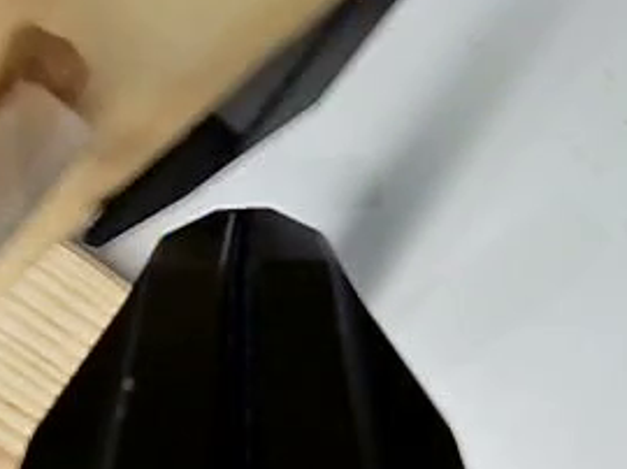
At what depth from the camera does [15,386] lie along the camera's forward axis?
0.197 m

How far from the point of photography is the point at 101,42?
89 mm

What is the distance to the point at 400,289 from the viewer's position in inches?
11.84

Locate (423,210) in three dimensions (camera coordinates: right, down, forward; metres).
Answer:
(0.047, -0.011, 0.307)

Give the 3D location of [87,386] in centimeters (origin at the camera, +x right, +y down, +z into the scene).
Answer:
(-2.2, 1.5, 6.8)

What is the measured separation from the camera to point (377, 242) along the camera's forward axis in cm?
29.4

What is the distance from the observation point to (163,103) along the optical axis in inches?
3.87

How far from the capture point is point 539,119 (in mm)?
347

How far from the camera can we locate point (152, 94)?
0.096m

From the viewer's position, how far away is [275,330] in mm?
71

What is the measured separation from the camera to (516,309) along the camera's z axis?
338 mm
